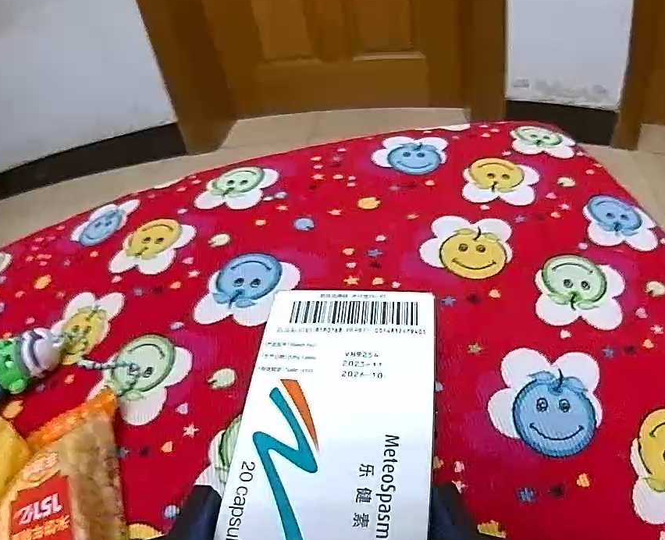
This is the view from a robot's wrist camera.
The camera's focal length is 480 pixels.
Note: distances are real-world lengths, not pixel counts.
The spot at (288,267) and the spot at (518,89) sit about 1293 millimeters from each other.
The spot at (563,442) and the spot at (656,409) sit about 35 millimeters from each other.
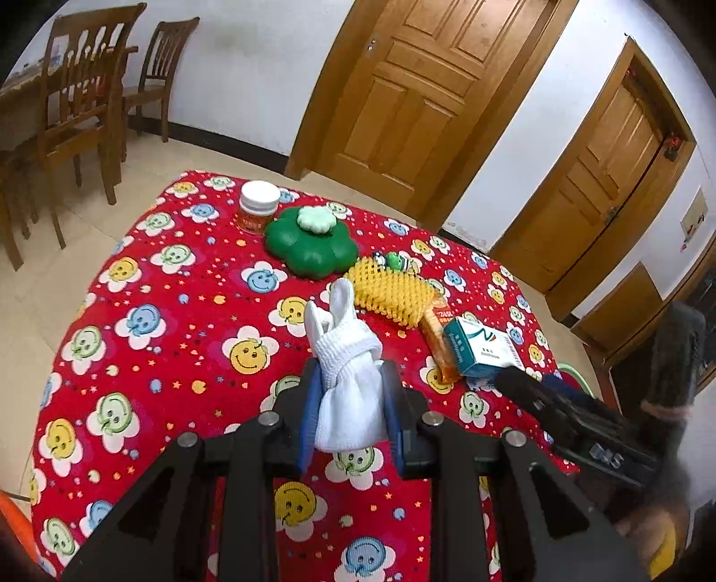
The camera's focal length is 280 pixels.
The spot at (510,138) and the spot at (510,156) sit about 99 millimeters from each other.
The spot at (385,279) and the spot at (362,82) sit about 1548 millimeters from each other.
